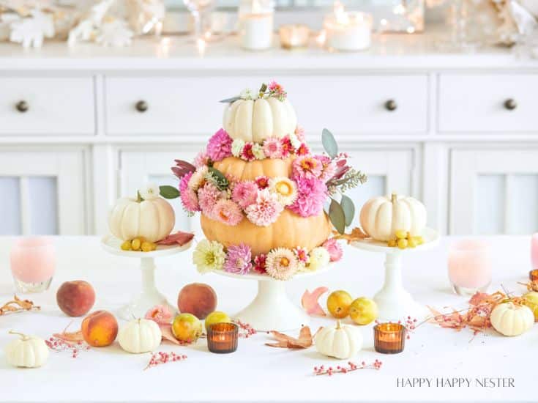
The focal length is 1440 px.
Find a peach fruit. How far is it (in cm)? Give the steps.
Pixel: (75, 297)
Opposite edges: (56, 301), (94, 294)
Apparent size = sqrt((94 - 56)**2 + (301 - 294)**2) = 39 px
Physical size ~ 7.1 cm
Depth = focal length * physical size / apparent size = 1440 * 7.1 / 39 = 262.2 cm
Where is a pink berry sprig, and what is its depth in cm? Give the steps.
Pixel: (346, 368)
Opposite edges: (314, 371), (381, 364)
Apparent size = sqrt((381 - 314)**2 + (371 - 364)**2) = 67 px
Physical size ~ 11.2 cm
Depth = focal length * physical size / apparent size = 1440 * 11.2 / 67 = 240.7 cm
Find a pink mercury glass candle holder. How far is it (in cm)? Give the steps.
Pixel: (33, 264)
Opposite edges: (29, 291), (36, 237)
Apparent size = sqrt((36 - 29)**2 + (291 - 237)**2) = 54 px
Physical size ~ 10.8 cm
Depth = focal length * physical size / apparent size = 1440 * 10.8 / 54 = 288.0 cm
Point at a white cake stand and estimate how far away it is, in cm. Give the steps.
Pixel: (273, 303)
Opposite edges: (213, 271), (305, 312)
Apparent size = sqrt((305 - 213)**2 + (312 - 271)**2) = 101 px
Physical size ~ 18.2 cm
Depth = focal length * physical size / apparent size = 1440 * 18.2 / 101 = 259.5 cm
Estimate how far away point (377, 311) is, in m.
2.617
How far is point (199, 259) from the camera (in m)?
2.543
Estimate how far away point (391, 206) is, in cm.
264.2
